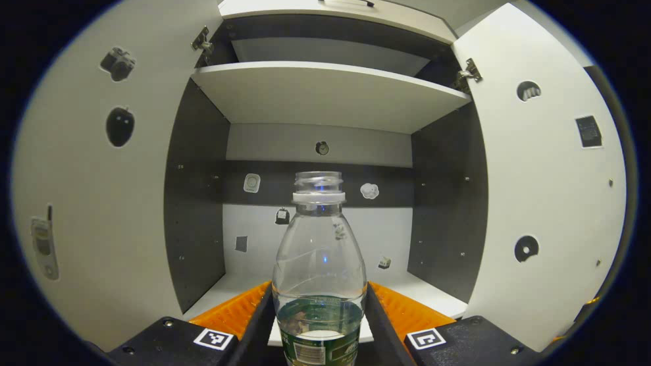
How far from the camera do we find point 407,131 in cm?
52.9

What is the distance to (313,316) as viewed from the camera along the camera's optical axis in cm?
9.6

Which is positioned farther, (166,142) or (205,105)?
(205,105)

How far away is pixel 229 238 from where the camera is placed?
44.3 centimetres

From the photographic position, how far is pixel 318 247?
0.107m

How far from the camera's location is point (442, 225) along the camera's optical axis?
1.280ft

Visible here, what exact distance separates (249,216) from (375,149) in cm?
36.0

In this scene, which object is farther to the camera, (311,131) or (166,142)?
(311,131)

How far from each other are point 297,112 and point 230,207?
0.285 meters

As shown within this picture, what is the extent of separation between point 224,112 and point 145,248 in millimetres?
357

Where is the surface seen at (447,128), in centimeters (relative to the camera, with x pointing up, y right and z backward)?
(13.6, 26.1, -38.4)

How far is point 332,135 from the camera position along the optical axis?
0.508 meters

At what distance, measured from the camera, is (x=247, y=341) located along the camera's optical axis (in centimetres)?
6.5

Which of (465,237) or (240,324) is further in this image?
(465,237)

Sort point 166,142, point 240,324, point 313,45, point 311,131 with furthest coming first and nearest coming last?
1. point 311,131
2. point 313,45
3. point 166,142
4. point 240,324

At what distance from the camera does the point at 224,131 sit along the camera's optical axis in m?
0.433

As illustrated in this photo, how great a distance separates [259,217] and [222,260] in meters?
0.154

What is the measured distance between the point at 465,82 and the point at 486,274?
0.385 m

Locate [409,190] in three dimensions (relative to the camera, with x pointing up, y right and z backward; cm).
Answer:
(-2.1, 22.0, -52.3)

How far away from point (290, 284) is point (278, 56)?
1.750ft

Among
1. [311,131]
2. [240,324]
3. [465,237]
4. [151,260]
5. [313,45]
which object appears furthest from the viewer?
[311,131]

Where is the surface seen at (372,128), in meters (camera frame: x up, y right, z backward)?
(0.160, 0.123, -0.520)

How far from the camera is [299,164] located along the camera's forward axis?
1.592ft
